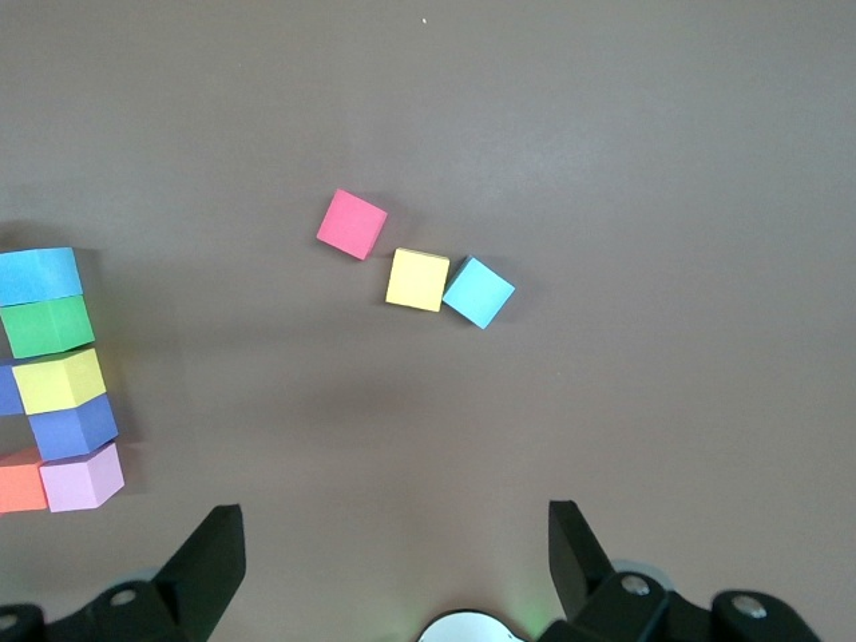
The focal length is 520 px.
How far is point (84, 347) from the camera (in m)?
0.660
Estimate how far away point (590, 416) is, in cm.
67.1
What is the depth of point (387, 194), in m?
0.623
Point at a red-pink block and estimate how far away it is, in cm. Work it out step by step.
Pixel: (352, 224)
Edges: (327, 213), (376, 237)
Span in pixels = sqrt((376 - 327)^2 + (237 - 213)^2) = 55 px
Real span: about 6.0 cm
Distance from the camera = focal length * real span / span in pixels = 520 * 6.0 / 55 = 56.7 cm
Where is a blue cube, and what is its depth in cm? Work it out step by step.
Pixel: (476, 293)
Edges: (455, 276), (500, 308)
Span in pixels = sqrt((500 - 455)^2 + (308 - 276)^2) = 55 px
Real span: about 6.3 cm
Distance from the camera = focal length * real span / span in pixels = 520 * 6.3 / 55 = 59.6 cm
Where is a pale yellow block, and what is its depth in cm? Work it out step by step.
Pixel: (417, 277)
Edges: (391, 274), (444, 285)
Span in pixels = sqrt((444 - 391)^2 + (285 - 274)^2) = 54 px
Real span: about 6.0 cm
Distance from the camera = focal length * real span / span in pixels = 520 * 6.0 / 54 = 57.8 cm
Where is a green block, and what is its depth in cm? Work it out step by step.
Pixel: (51, 327)
Edges: (43, 301), (51, 354)
Span in pixels = sqrt((51 - 43)^2 + (354 - 301)^2) = 54 px
Real span: about 6.3 cm
Distance from the camera = focal length * real span / span in pixels = 520 * 6.3 / 54 = 60.7 cm
